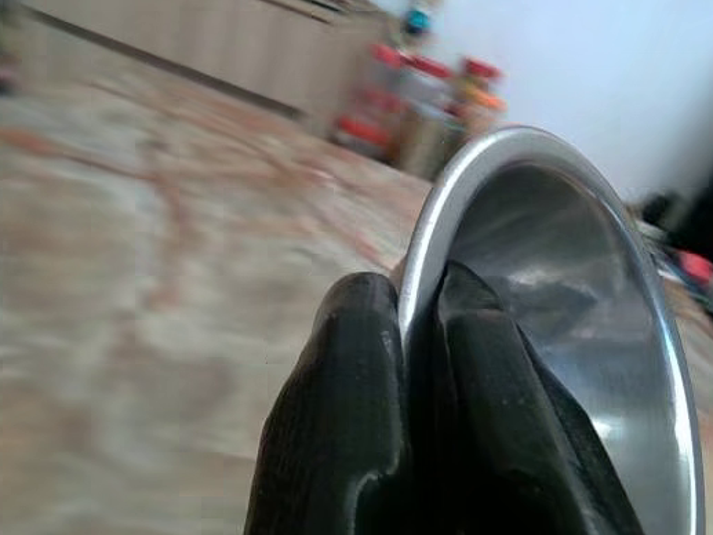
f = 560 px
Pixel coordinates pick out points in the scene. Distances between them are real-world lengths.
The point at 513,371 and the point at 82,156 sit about 571 mm from each other.
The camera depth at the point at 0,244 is 389 mm.
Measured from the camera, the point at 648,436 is 166 mm away.
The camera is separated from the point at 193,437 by 303 mm.
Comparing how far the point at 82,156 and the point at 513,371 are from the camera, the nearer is the point at 513,371.
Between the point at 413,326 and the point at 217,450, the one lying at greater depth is the point at 217,450.
